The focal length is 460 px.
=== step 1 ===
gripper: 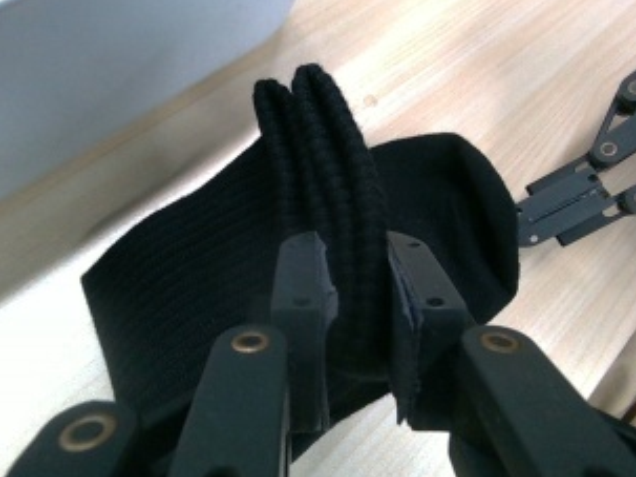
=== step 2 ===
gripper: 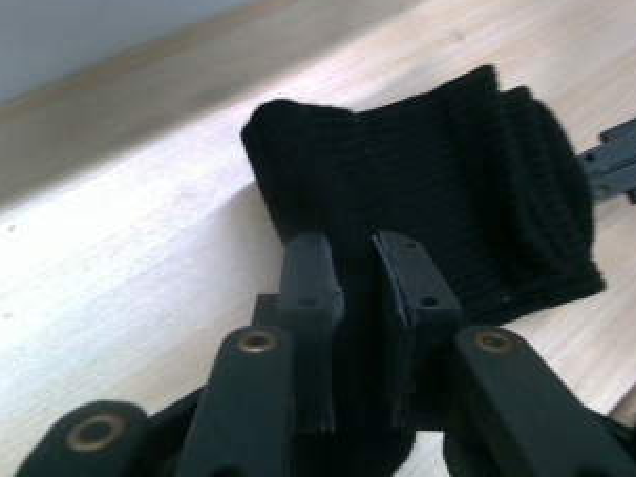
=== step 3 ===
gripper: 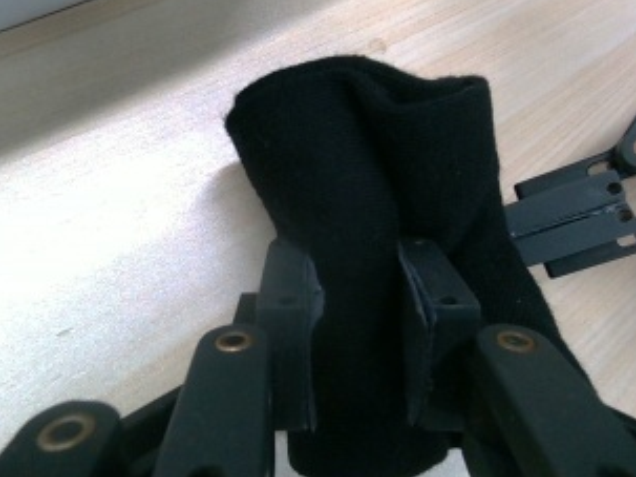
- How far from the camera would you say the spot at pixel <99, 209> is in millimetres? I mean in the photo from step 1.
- 150 mm
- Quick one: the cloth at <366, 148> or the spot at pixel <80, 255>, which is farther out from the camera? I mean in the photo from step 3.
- the spot at pixel <80, 255>
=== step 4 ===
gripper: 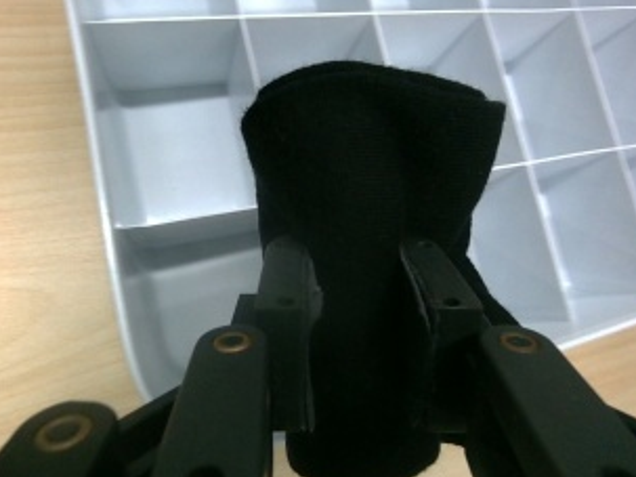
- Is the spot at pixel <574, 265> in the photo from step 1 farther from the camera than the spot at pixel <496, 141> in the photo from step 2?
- yes
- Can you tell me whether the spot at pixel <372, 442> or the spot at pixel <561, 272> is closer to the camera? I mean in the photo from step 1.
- the spot at pixel <372, 442>
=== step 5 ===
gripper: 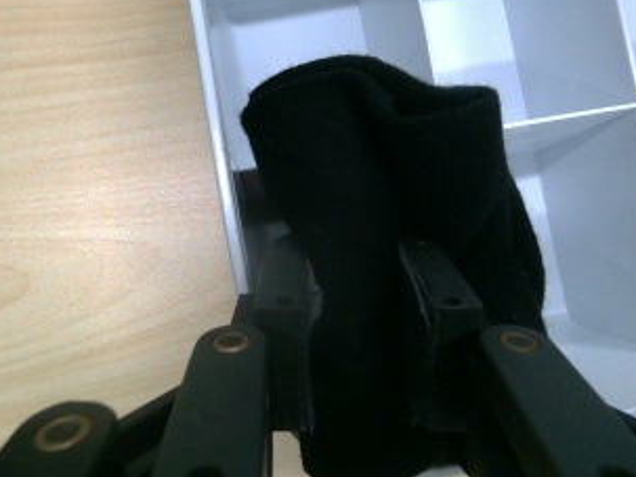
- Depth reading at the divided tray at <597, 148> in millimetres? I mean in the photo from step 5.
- 154 mm
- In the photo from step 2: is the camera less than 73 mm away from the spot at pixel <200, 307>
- no
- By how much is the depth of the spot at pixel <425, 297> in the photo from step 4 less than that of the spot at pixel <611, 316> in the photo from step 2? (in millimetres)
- 103 mm
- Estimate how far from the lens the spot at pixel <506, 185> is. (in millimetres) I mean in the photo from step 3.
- 153 mm
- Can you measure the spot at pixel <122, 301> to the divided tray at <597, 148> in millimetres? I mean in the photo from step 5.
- 177 mm
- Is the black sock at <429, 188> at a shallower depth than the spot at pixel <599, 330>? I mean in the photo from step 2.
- yes
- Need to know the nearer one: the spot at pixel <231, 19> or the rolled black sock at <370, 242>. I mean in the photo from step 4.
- the rolled black sock at <370, 242>
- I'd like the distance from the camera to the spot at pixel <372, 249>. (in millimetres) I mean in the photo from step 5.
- 90 mm
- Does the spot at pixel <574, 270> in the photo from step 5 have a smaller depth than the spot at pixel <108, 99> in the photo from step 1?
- no
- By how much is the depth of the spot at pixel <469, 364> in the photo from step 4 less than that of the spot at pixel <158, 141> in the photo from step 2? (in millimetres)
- 67 mm
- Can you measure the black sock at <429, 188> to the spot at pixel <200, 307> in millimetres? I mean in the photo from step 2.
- 76 mm
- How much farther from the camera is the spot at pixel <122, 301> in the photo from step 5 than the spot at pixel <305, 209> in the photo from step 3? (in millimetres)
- 84 mm
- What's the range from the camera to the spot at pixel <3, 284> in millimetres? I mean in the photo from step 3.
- 100 mm
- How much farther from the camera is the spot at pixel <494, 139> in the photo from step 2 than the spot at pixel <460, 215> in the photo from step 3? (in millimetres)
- 39 mm
